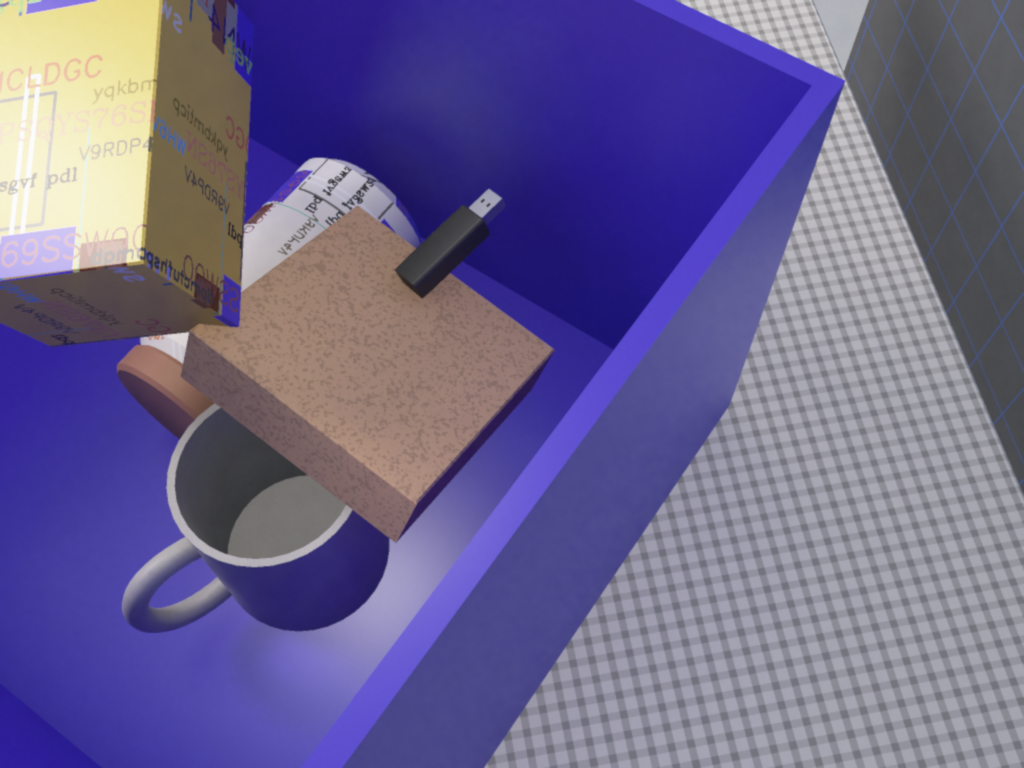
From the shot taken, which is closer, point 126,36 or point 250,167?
point 126,36

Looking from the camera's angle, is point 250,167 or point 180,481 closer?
point 180,481

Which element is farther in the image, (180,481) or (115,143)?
(180,481)

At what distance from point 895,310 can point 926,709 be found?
19.6 centimetres

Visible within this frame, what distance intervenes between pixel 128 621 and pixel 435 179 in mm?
237

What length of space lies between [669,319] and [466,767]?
8.06 inches

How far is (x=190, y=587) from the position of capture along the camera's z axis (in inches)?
19.36

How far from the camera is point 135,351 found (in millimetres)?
475

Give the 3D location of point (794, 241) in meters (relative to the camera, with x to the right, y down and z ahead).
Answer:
(0.147, -0.074, 0.577)

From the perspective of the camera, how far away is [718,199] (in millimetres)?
407

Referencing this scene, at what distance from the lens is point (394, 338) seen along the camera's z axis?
425 mm

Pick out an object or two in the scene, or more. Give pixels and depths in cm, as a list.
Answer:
- mug [257, 522]: 50.1 cm

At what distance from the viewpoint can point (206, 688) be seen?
47.1 centimetres

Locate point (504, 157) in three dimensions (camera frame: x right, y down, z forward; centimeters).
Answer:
(-0.3, -9.6, 47.2)

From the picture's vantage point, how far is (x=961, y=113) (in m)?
0.799

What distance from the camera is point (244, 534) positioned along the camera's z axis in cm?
49.9

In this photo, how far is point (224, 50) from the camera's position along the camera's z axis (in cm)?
41.0

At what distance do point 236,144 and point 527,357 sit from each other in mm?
137
